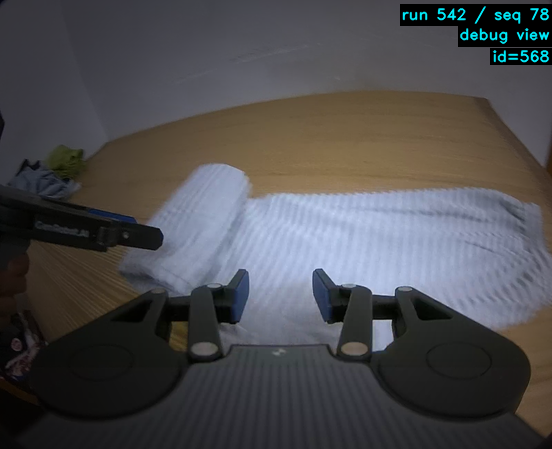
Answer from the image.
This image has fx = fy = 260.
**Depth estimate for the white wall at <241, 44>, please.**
62.8 centimeters

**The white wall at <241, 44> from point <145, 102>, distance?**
47.0 centimeters

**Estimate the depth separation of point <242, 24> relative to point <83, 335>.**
52.5 centimeters

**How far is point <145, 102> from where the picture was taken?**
82.6 centimeters

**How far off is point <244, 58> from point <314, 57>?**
21.5 centimeters

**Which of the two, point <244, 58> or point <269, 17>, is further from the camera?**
point <244, 58>

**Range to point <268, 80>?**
69.5 centimeters

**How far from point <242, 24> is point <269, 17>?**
8.3 centimeters

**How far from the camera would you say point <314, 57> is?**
61.7 centimeters

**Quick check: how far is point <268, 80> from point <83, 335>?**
81.2 centimeters

